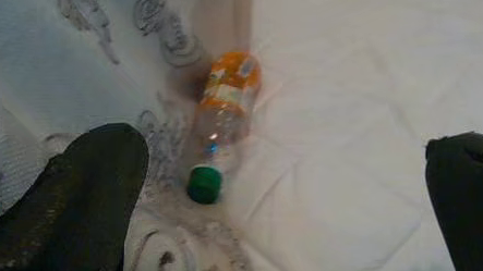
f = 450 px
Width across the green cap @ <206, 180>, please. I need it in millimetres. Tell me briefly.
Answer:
Measured across, the green cap @ <206, 180> comes to 28 millimetres.
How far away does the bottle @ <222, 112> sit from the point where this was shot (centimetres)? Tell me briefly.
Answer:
Relative to the camera, the bottle @ <222, 112> sits at a depth of 43.8 centimetres.
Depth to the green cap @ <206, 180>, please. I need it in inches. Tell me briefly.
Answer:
The green cap @ <206, 180> lies at roughly 15.2 inches from the camera.
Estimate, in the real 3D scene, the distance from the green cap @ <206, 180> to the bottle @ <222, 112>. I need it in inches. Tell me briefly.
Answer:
The bottle @ <222, 112> lies at a distance from the green cap @ <206, 180> of about 3.1 inches.
